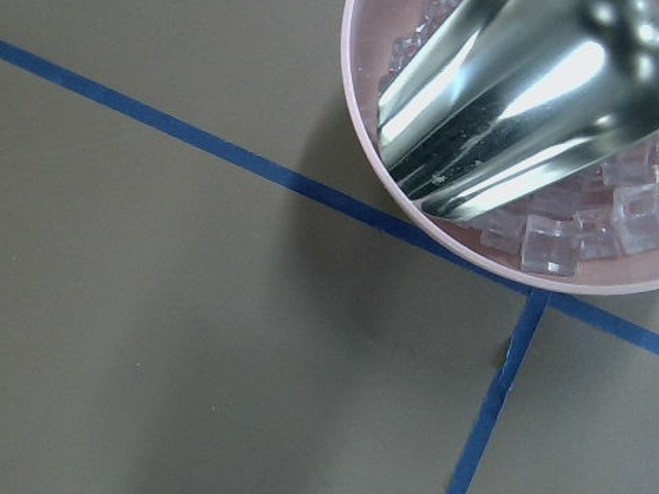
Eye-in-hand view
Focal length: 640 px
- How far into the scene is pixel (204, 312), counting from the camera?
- Approximately 34.2 centimeters.
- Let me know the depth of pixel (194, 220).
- Approximately 34.8 centimeters.
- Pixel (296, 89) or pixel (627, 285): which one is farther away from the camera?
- Pixel (296, 89).
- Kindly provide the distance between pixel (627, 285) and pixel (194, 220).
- Approximately 21.6 centimeters.
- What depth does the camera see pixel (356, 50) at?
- Approximately 27.7 centimeters.
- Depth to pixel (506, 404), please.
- Approximately 33.4 centimeters.
